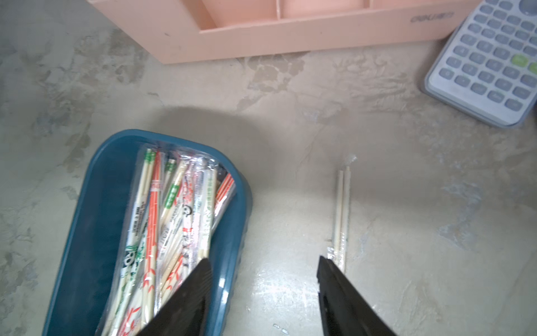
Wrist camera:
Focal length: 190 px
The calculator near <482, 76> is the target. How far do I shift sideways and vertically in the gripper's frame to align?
19.3 cm to the right / 8.0 cm up
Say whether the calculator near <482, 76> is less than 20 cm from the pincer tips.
no
